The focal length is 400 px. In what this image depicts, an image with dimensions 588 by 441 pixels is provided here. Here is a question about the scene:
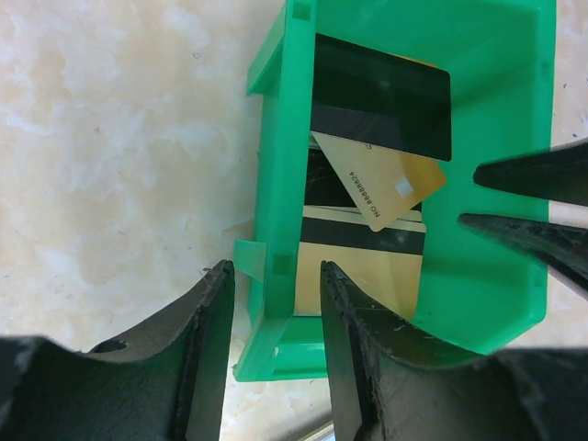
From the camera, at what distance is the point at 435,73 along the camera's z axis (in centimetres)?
21.3

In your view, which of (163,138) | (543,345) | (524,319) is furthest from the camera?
(543,345)

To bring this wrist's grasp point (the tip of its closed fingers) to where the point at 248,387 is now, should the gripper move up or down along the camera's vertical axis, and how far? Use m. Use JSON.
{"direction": "down", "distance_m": 0.069}

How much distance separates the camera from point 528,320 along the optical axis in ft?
0.57

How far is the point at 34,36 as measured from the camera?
18.1 cm

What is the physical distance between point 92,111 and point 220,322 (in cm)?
13.8

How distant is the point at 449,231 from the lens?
20.9cm

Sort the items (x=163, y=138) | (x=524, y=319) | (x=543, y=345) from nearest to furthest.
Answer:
(x=524, y=319)
(x=163, y=138)
(x=543, y=345)

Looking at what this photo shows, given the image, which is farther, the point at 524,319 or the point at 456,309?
the point at 456,309

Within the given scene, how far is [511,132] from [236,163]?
0.13 meters

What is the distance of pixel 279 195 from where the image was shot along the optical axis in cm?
13.7

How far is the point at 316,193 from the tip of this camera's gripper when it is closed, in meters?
0.07

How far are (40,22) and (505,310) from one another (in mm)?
254

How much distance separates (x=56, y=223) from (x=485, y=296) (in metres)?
0.20

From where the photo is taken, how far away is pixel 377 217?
0.628 ft

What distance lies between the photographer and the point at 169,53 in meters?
0.20

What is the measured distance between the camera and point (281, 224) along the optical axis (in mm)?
136

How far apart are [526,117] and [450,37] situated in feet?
0.18

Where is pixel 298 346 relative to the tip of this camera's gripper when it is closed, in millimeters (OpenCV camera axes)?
(8, 39, 35)

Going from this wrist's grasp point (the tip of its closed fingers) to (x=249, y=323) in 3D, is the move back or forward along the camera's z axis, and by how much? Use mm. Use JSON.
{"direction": "forward", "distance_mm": 59}

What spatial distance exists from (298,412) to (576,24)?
0.32 m

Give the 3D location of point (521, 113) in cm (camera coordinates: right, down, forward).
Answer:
(9.9, -4.7, 17.7)

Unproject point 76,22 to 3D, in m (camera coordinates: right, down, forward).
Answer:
(-0.106, -0.097, 0.187)

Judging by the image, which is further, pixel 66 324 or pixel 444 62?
pixel 444 62

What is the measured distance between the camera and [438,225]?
216 millimetres

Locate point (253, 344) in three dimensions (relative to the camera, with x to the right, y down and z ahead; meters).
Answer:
(-0.016, 0.047, 0.150)

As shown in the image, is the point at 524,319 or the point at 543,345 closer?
the point at 524,319
